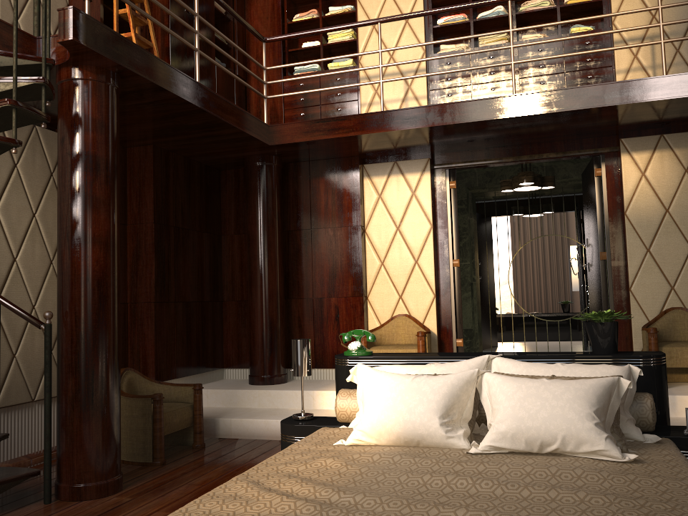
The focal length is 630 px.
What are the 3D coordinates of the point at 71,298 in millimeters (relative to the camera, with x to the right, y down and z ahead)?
(-1375, 202, 3210)

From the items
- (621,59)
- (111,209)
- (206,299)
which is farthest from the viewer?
(206,299)

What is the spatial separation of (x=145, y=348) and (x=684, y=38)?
4.38 meters

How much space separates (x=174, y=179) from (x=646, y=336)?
375 centimetres

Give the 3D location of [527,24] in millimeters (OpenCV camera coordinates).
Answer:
(1615, -2053, 5574)

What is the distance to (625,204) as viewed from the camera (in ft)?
16.1

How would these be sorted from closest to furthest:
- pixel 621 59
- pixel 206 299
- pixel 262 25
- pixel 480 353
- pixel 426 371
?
pixel 426 371 → pixel 480 353 → pixel 621 59 → pixel 206 299 → pixel 262 25

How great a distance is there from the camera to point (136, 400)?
12.6 ft

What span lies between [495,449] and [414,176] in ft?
11.4

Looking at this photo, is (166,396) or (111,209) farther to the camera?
(166,396)

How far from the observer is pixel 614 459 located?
210 centimetres

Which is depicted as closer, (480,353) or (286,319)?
(480,353)

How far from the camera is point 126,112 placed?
13.5 ft

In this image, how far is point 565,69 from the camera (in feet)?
16.9

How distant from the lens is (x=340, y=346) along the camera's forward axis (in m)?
5.45

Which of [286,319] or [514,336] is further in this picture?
[514,336]

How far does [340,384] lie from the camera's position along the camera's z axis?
3227 millimetres

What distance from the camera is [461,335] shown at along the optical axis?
5.40 meters

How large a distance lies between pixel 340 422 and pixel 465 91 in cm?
340

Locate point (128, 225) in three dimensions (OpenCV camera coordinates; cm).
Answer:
(-168, -25, 494)

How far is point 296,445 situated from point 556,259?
16.6 feet

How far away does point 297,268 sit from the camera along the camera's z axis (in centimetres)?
562

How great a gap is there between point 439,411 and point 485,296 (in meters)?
4.90
